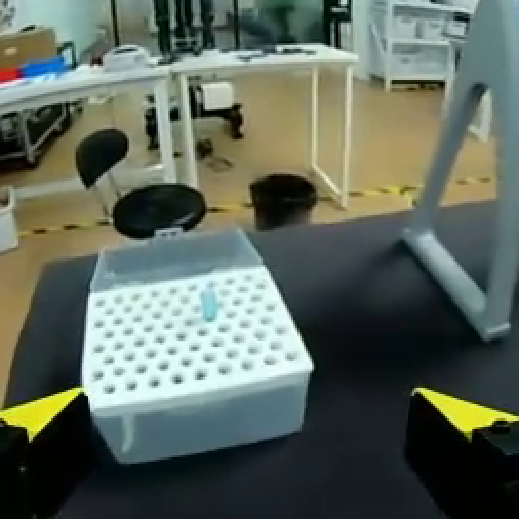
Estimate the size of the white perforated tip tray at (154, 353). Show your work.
True size ≈ 12.9 cm
Opposite edges: (82, 358), (293, 323)
Size in pixels = √((293 − 82)² + (358 − 323)²) = 214 px
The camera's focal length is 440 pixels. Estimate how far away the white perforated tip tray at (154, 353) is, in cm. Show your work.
Depth = focal length × true size / size in pixels = 440 × 12.9 / 214 = 26.5 cm
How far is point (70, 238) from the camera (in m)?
1.96
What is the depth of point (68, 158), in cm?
291.2
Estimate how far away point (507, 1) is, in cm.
24.0
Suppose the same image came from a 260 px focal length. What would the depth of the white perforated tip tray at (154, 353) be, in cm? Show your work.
Depth = focal length × true size / size in pixels = 260 × 12.9 / 214 = 15.7 cm
